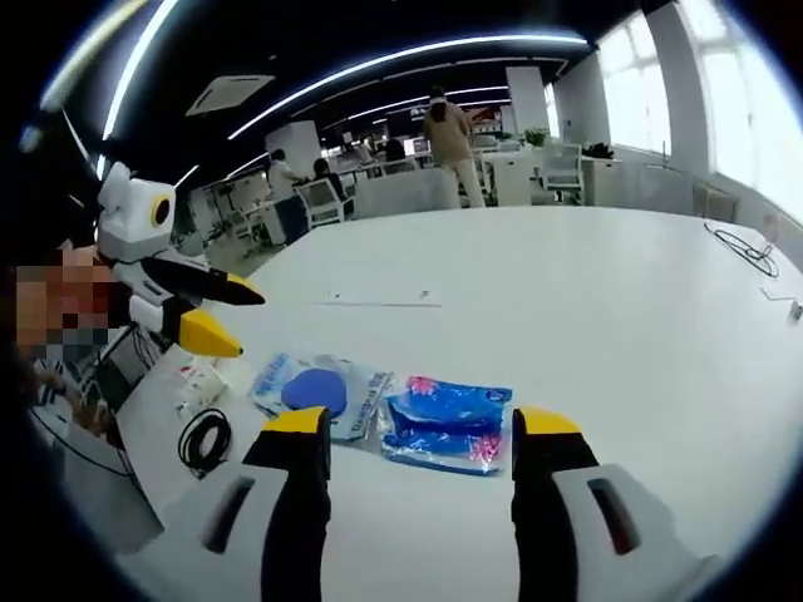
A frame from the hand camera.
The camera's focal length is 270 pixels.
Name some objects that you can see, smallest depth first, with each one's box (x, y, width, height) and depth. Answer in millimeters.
- clear blue plastic packet: [379, 376, 134, 99], 253 mm
- clear blue plastic packet: [250, 352, 141, 89], 317 mm
- white office chair: [541, 143, 44, 61], 2468 mm
- white office chair: [379, 158, 40, 18], 2517 mm
- green potted plant: [524, 128, 24, 20], 2698 mm
- white office chair: [296, 179, 55, 51], 2745 mm
- white office chair: [228, 211, 24, 30], 4202 mm

